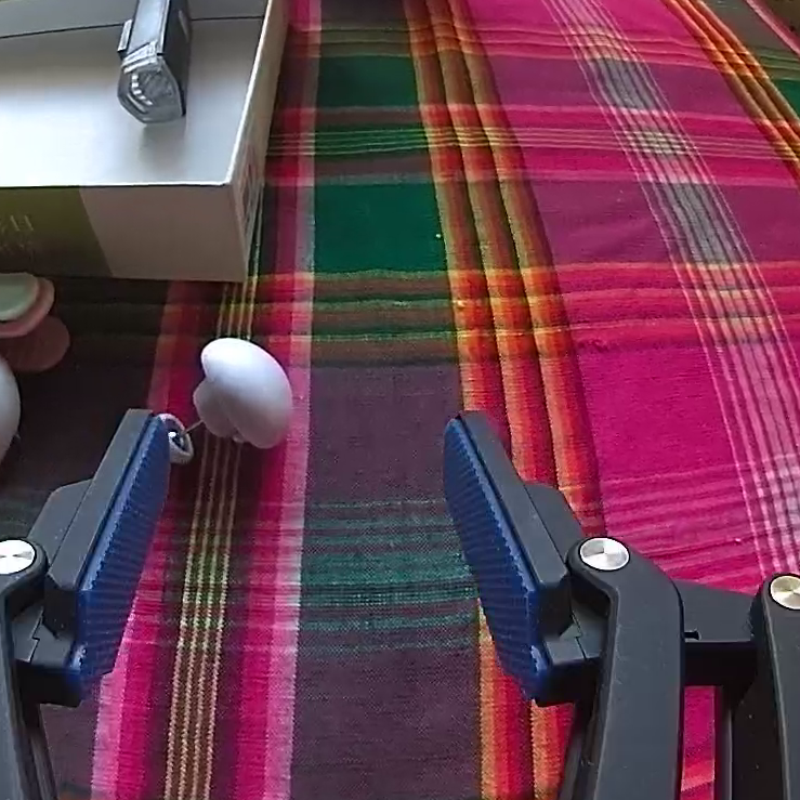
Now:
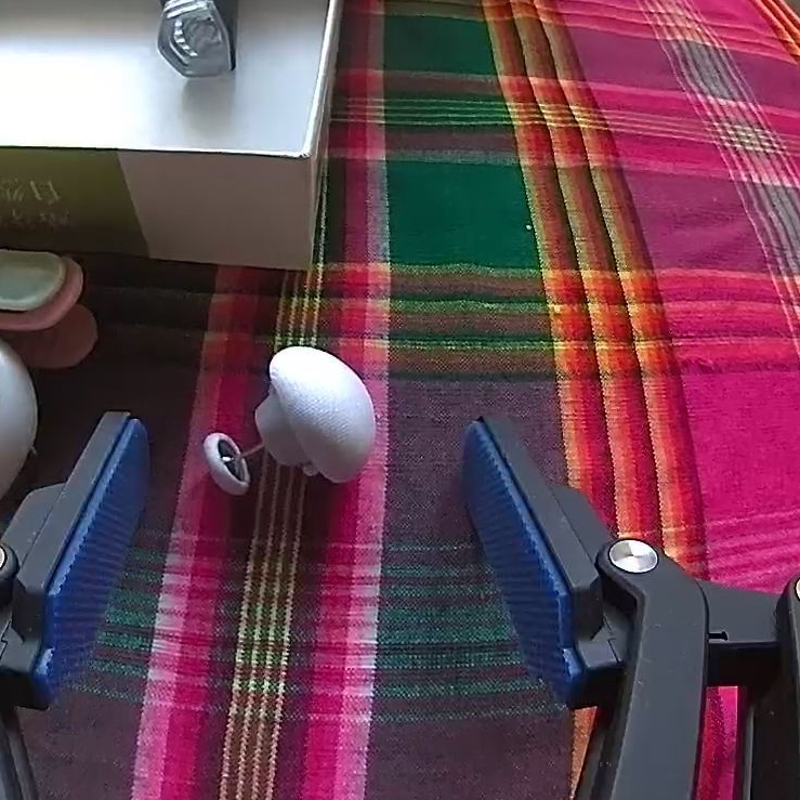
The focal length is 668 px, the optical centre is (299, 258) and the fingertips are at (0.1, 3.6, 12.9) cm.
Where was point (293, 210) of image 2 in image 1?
[231, 232]
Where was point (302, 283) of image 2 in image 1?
[239, 292]
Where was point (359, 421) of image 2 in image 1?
[275, 395]
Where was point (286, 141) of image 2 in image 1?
[228, 174]
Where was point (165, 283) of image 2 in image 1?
[124, 298]
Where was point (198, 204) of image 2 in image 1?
[150, 229]
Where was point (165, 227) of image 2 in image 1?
[122, 250]
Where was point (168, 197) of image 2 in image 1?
[124, 225]
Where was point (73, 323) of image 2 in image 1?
[48, 331]
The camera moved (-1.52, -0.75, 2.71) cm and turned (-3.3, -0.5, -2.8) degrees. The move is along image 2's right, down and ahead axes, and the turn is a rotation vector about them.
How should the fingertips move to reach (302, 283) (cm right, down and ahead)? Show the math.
Same point in image 1: (239, 292)
Lens distortion: small
With the camera's turn undone = (239, 292) rotated by (3.3, 0.5, 2.8) degrees = (244, 251)
Parallax in x = 244 − 302 = -58 px
Pixels from centre = 244 − 299 = -55 px
Depth = (focal length × move right − pixels from centre × move ahead) ÷ parallax = (668 × (-1.52) − (-55) × 2.71) ÷ (-58) = (-1015.36 − (-149.05)) ÷ (-58) = -866.31 ÷ (-58) = 14.9 cm
Right of the camera = (x − centre x) × depth ÷ focal length = (302 − 299) × 14.9 ÷ 668 = 0.1 cm
Down from the camera = (y − centre y) × depth ÷ focal length = (283 − 258) × 14.9 ÷ 668 = 0.6 cm
Offset = (right, down, depth) − fingertips = (0.1, 0.6, 14.9) − (0.1, 3.6, 12.9) = (0.0, -3.0, 2.0) cm
Between the fingers? no
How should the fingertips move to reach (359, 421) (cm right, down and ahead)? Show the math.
Same point in image 1: (275, 395)
Lens distortion: small
With the camera's turn undone = (275, 395) rotated by (3.3, 0.5, 2.8) degrees = (275, 354)
Parallax in x = 275 − 359 = -84 px
Pixels from centre = 275 − 299 = -24 px
Depth = (focal length × move right − pixels from centre × move ahead) ÷ parallax = (668 × (-1.52) − (-24) × 2.71) ÷ (-84) = (-1015.36 − (-65.04)) ÷ (-84) = -950.32 ÷ (-84) = 11.3 cm
Right of the camera = (x − centre x) × depth ÷ focal length = (359 − 299) × 11.3 ÷ 668 = 1.0 cm
Down from the camera = (y − centre y) × depth ÷ focal length = (421 − 258) × 11.3 ÷ 668 = 2.8 cm
Offset = (right, down, depth) − fingertips = (1.0, 2.8, 11.3) − (0.1, 3.6, 12.9) = (0.9, -0.8, -1.6) cm
Between the fingers? maybe
